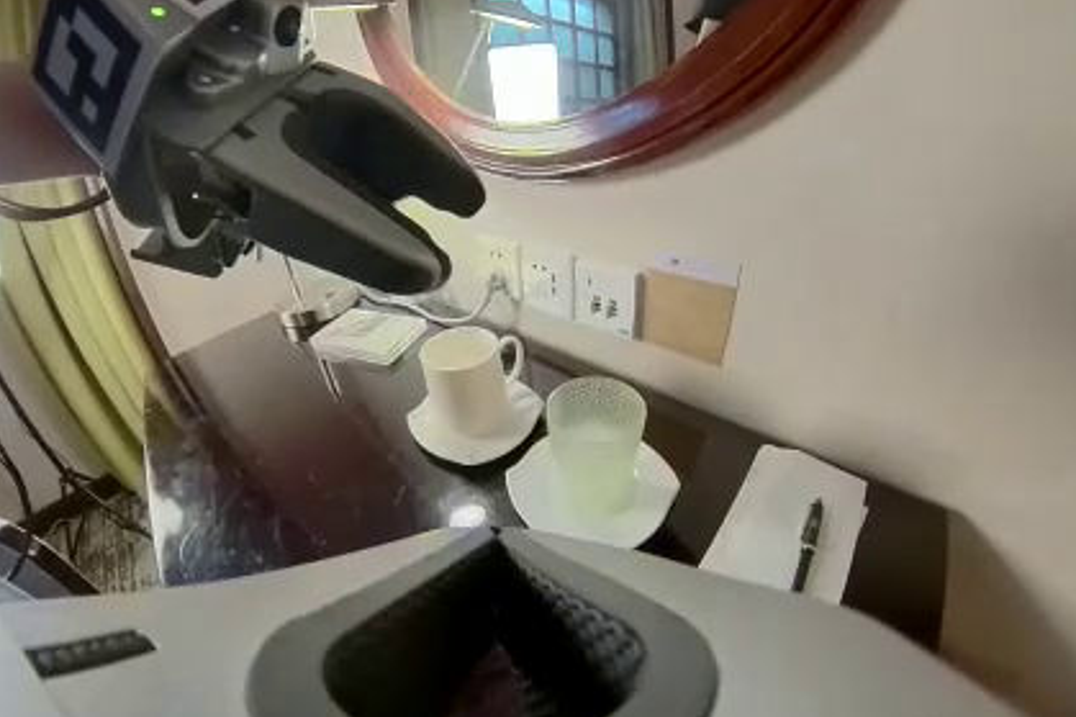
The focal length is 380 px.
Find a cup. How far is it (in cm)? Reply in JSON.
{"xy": [466, 373], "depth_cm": 36.9}
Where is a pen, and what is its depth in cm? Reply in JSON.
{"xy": [812, 520], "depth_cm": 25.8}
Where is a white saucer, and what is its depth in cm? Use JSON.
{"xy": [532, 479], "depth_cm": 35.2}
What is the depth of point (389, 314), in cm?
67.9
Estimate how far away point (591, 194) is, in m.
0.429
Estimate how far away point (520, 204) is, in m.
0.517
